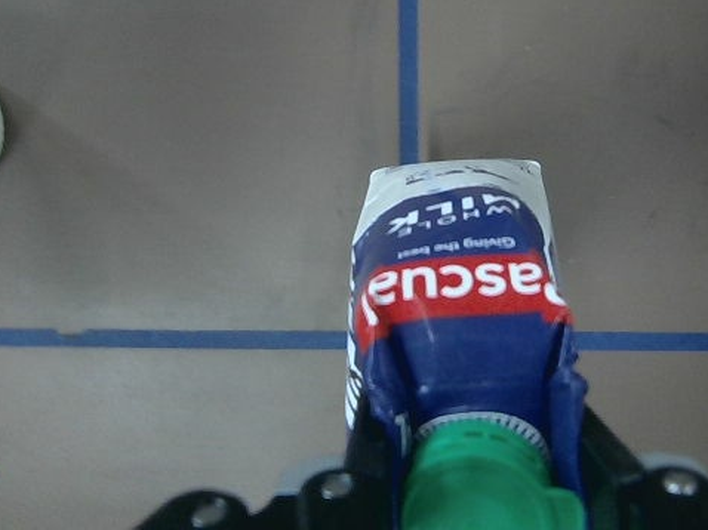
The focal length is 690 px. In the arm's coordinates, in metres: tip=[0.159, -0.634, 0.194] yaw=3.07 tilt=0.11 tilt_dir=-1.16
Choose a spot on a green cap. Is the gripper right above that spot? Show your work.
Green cap: pixel (476, 471)
Where the gripper would land: (470, 424)
Gap right in the picture ≈ 0.001 m
Gap up in the picture ≈ 0.004 m
Picture right, in the arm's axes = (cos(yaw), sin(yaw)) = (cos(3.07), sin(3.07)) = (-0.997, 0.072)
Picture up, in the arm's axes = (-sin(yaw), cos(yaw)) = (-0.072, -0.997)
Move = gap right × picture right + gap up × picture up = 0.001 × (-0.997, 0.072) + 0.004 × (-0.072, -0.997) = (-0.001, -0.004) m
Goal = tip + move = (0.159, -0.634) + (-0.001, -0.004) = (0.158, -0.638) m
Length of the move = √((-0.001)² + (-0.004)²) = 0.004 m
Lined up (within 0.02 m)? 0.004 < 0.02, so yes
